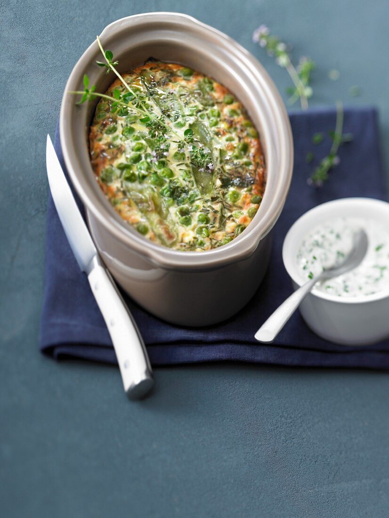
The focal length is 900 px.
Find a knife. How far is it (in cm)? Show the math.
Position in the image: (102, 286)
Endpoints: (48, 136), (145, 393)
Span in pixels = √((145 - 48)² + (393 - 136)²) = 275 px
Real span ≈ 19.0 cm
Depth = focal length × real span / span in pixels = 900 × 19.0 / 275 = 62.2 cm
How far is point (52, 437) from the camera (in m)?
0.584
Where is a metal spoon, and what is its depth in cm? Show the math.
Position in the image: (307, 287)
Endpoints: (256, 339), (367, 238)
Span in pixels = √((367 - 256)² + (339 - 238)²) = 150 px
Real span ≈ 10.7 cm
Depth = focal length × real span / span in pixels = 900 × 10.7 / 150 = 64.2 cm
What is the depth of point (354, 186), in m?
0.774
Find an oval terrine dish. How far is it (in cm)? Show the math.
Position in the image: (176, 162)
Endpoints: (148, 15), (210, 323)
Span in pixels = √((210 - 148)² + (323 - 15)²) = 314 px
Real span ≈ 21.7 cm
Depth = focal length × real span / span in pixels = 900 × 21.7 / 314 = 62.2 cm
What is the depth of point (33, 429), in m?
0.578
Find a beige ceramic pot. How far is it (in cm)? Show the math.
Position in the image: (122, 243)
Endpoints: (164, 12), (197, 323)
Span in pixels = √((197 - 164)² + (323 - 12)²) = 313 px
Real span ≈ 21.6 cm
Depth = focal length × real span / span in pixels = 900 × 21.6 / 313 = 62.1 cm
